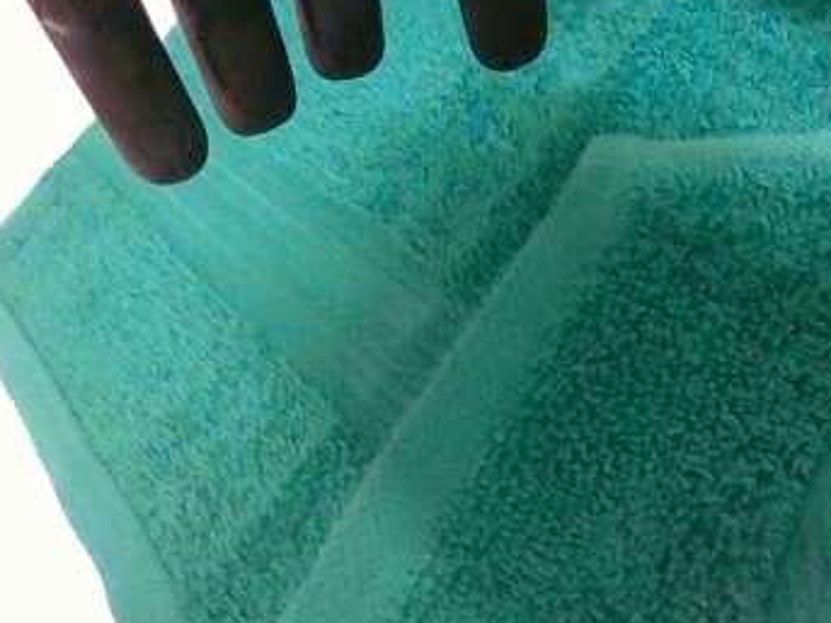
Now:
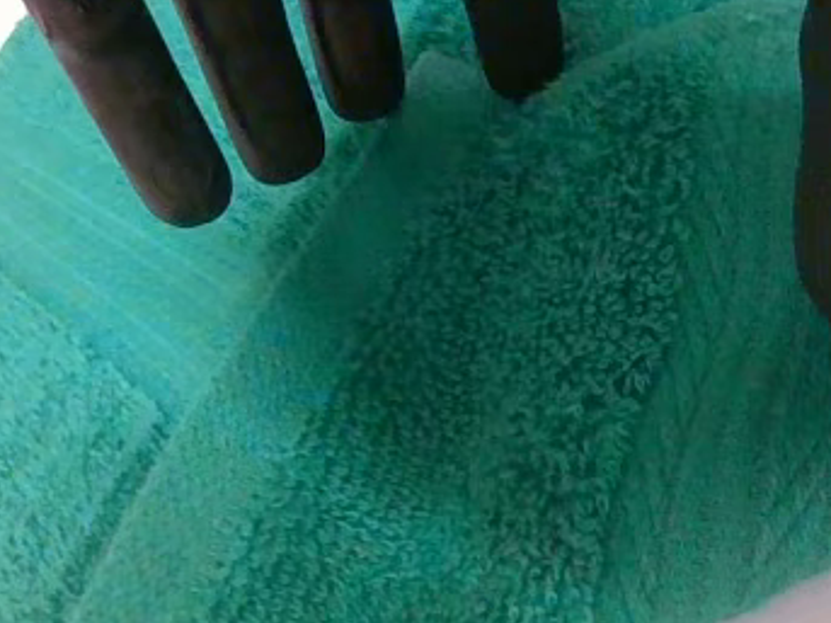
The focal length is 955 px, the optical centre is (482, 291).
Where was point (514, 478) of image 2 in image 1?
[686, 532]
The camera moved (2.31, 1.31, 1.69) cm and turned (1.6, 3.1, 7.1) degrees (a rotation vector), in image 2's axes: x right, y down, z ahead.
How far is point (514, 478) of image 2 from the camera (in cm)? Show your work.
Match in image 1: (686, 532)
Lens distortion: small
With the camera's turn undone = (686, 532) rotated by (-1.6, -3.1, -7.1) degrees = (664, 534)
Shift in x = 664 - 514 = 150 px
Pixels from centre = 664 - 482 = 182 px
Depth = (focal length * move right - pixels from centre * move ahead) / shift = (955 * 2.31 - 182 * 1.69) / 150 = (2206.05 - 307.58) / 150 = 1898.47 / 150 = 12.7 cm
